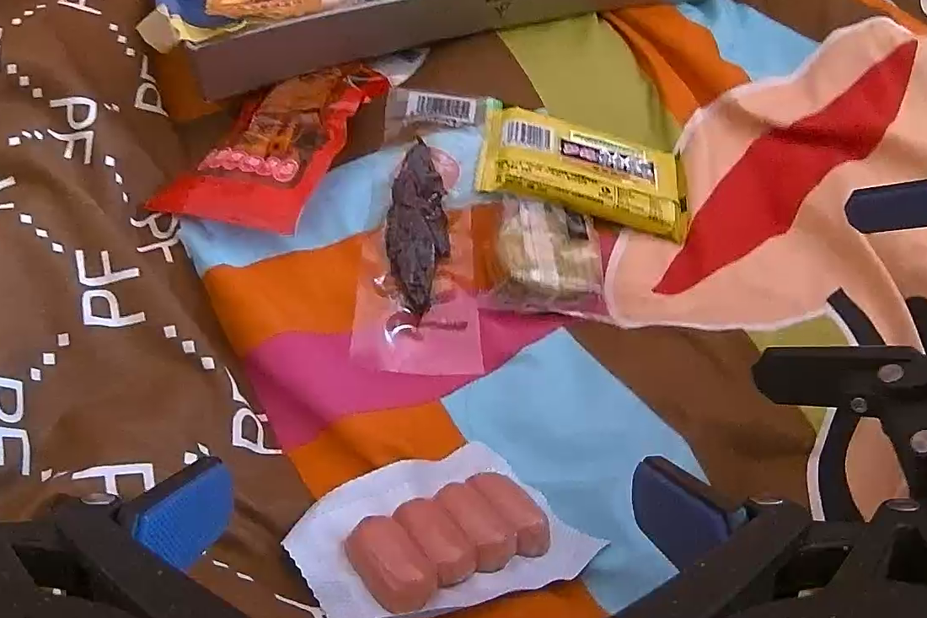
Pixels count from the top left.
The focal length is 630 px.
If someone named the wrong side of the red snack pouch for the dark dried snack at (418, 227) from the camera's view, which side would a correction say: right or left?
Right
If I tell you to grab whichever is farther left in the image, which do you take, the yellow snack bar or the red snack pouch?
The red snack pouch
